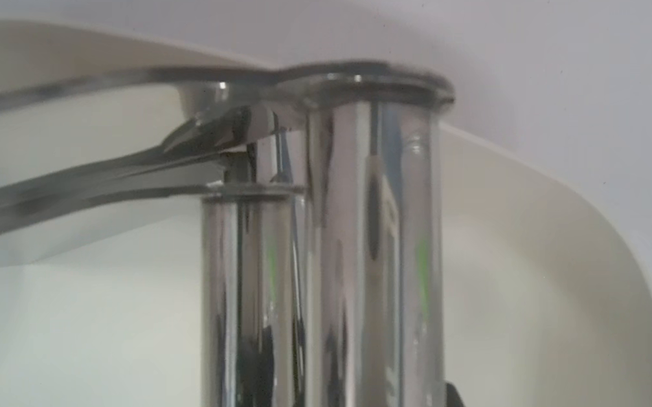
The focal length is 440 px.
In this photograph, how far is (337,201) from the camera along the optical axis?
2.59 inches

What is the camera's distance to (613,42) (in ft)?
0.847

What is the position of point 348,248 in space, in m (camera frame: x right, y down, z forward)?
(0.003, 0.006, 0.065)

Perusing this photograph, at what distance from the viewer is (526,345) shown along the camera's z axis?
0.224 metres

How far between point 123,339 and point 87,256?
3.6 centimetres

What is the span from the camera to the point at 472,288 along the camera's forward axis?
0.732ft

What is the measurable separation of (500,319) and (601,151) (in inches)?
4.43

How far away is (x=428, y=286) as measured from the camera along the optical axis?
67 mm

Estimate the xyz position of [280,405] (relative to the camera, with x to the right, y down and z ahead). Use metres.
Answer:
(-0.011, 0.047, 0.116)

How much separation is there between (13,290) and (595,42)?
32.9 cm

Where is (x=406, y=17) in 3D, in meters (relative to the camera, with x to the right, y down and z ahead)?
(0.047, -0.099, 0.237)

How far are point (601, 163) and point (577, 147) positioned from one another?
0.055ft

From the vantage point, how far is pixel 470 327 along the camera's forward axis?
21.9cm

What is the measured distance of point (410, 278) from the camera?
0.065 metres

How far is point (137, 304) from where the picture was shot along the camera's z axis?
0.193 m

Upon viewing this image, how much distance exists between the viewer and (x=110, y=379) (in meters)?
0.190

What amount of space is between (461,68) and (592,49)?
0.089 m

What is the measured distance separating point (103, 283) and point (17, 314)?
0.112ft
